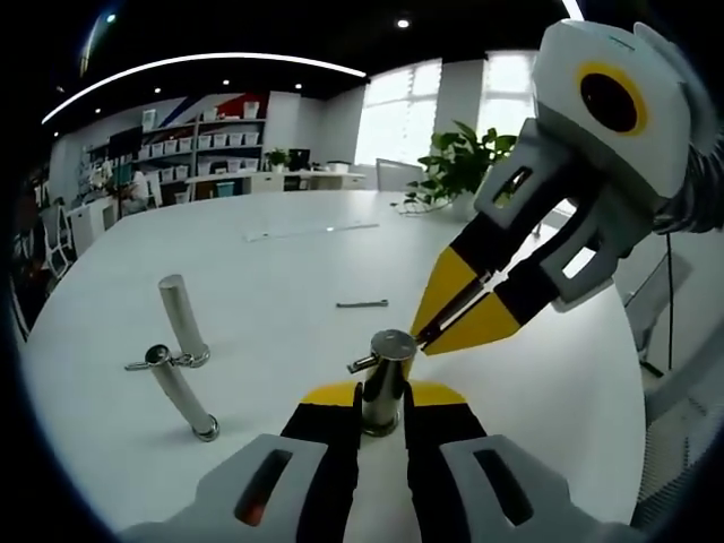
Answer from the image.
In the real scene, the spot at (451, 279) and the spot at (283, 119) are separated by 5.7 m, point to point.
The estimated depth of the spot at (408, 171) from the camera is 1.4 m.
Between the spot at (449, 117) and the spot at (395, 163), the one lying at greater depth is the spot at (449, 117).
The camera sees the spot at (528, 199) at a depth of 0.1 m.
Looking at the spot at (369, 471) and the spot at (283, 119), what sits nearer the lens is the spot at (369, 471).
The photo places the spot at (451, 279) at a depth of 0.1 m.
